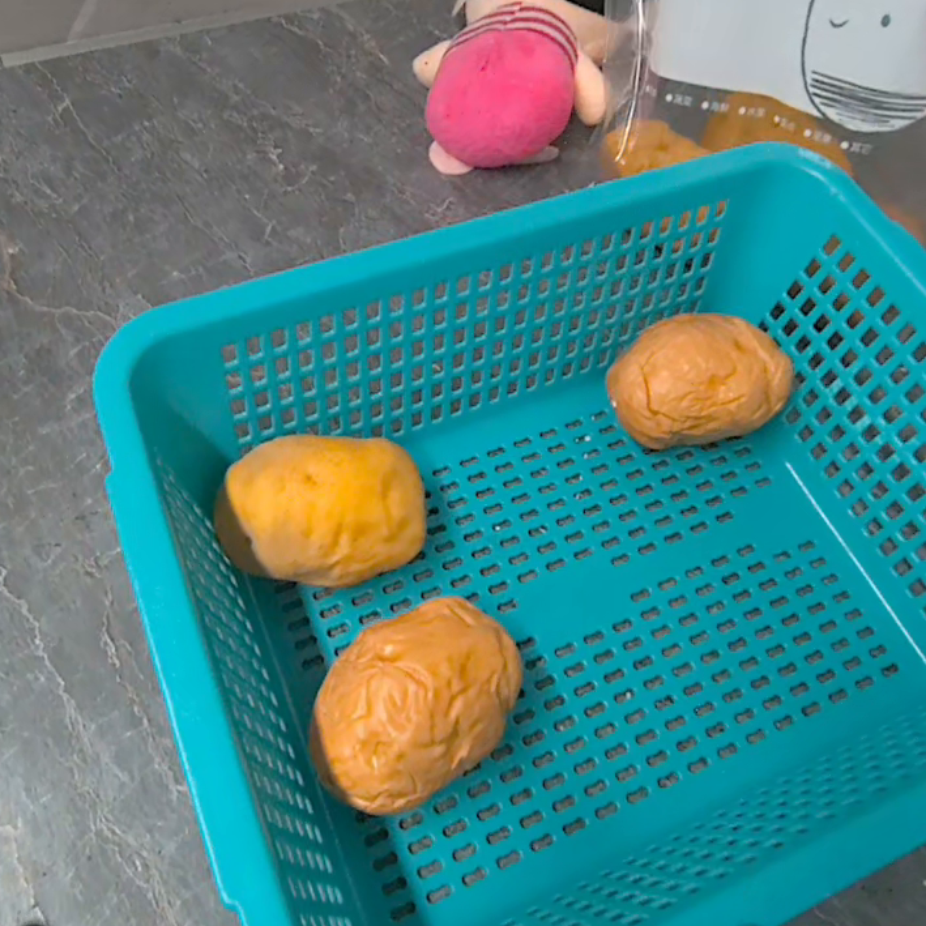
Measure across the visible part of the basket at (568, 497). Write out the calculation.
Physical span ≈ 26.0 cm
Edges: (424, 235), (798, 913)
Span in pixels = √((798 − 424)² + (913 − 235)²) = 774 px
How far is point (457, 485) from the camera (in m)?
0.431
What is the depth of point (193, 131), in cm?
54.4
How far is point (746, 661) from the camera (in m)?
0.398
